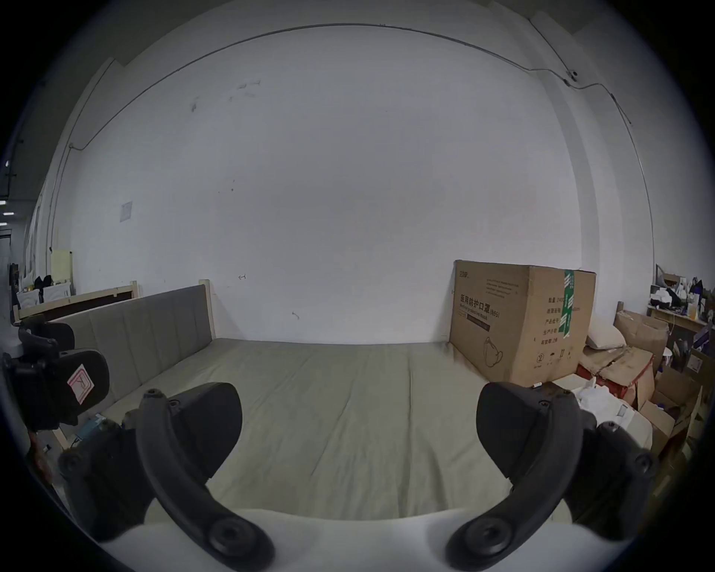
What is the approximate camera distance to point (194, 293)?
0.987m

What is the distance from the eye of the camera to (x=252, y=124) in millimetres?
1013

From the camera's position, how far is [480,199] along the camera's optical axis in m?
1.099

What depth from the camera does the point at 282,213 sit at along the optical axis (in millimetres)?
1106

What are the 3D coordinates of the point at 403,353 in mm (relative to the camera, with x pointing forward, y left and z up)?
(1052, -238, -350)

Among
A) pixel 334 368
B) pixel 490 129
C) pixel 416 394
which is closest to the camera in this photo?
pixel 416 394

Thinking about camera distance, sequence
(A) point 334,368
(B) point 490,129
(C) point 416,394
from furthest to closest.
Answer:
(B) point 490,129 > (A) point 334,368 > (C) point 416,394

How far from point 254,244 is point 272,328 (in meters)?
0.506

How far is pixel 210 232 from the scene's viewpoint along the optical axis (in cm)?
109.7

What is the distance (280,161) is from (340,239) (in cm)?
61.3

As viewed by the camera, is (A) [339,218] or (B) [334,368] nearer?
(B) [334,368]

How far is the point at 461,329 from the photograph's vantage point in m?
1.051

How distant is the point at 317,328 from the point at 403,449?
0.850m

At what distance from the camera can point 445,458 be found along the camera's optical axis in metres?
0.386

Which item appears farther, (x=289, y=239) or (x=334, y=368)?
(x=289, y=239)

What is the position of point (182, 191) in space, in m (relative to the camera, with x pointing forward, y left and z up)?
(1.048, 1.227, 0.662)

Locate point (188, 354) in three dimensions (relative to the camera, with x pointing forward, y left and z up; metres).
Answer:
(0.870, 0.915, -0.368)

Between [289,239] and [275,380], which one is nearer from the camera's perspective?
[275,380]

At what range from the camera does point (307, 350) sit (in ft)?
3.520

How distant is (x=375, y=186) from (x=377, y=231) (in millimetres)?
258

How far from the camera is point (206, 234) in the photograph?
1097mm

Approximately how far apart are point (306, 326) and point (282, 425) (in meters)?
0.697

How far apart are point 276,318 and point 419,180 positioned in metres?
1.158
